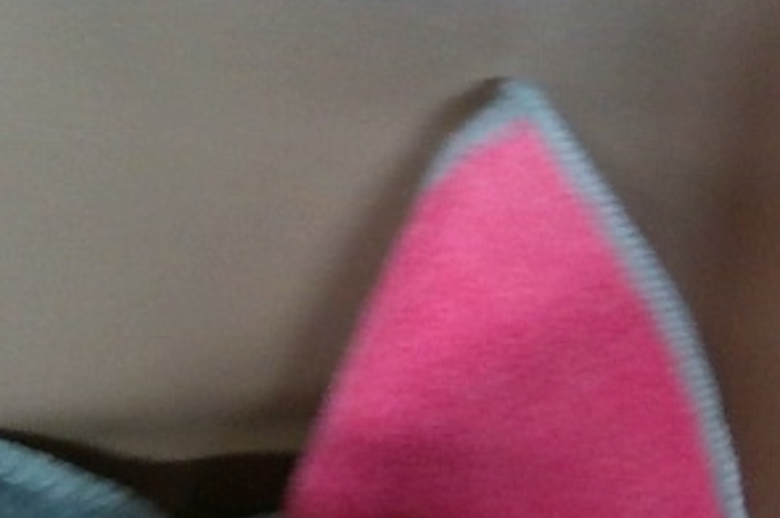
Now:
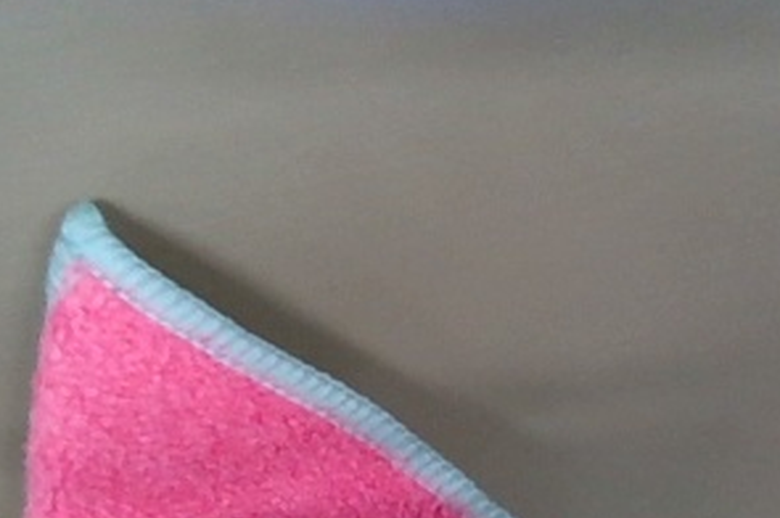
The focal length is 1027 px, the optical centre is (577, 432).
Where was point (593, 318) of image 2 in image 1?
[223, 234]
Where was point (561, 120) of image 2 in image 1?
[187, 38]
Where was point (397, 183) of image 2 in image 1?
[17, 78]
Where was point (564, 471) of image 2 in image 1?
[197, 385]
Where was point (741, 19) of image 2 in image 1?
out of view
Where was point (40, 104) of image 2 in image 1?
out of view
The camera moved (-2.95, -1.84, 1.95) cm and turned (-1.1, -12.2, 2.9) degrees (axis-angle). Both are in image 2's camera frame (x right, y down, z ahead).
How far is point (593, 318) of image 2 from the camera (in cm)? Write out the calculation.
Match in image 1: (223, 234)
Lens distortion: small
With the camera's turn undone = (223, 234) rotated by (1.1, 12.2, -2.9) degrees = (444, 236)
Shift in x = 444 - 593 = -149 px
Pixels from centre = 444 - 577 = -133 px
Depth = (focal length * move right - pixels from centre * move ahead) / shift = (1027 * (-2.95) - (-133) * 1.95) / (-149) = (-3029.65 - (-259.35)) / (-149) = -2770.3 / (-149) = 18.6 cm
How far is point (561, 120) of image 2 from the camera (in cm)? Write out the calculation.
Match in image 1: (187, 38)
Lens distortion: small
With the camera's turn undone = (187, 38) rotated by (1.1, 12.2, -2.9) degrees = (401, 52)
Shift in x = 401 - 561 = -160 px
Pixels from centre = 401 - 577 = -176 px
Depth = (focal length * move right - pixels from centre * move ahead) / shift = (1027 * (-2.95) - (-176) * 1.95) / (-160) = (-3029.65 - (-343.2)) / (-160) = -2686.45 / (-160) = 16.8 cm
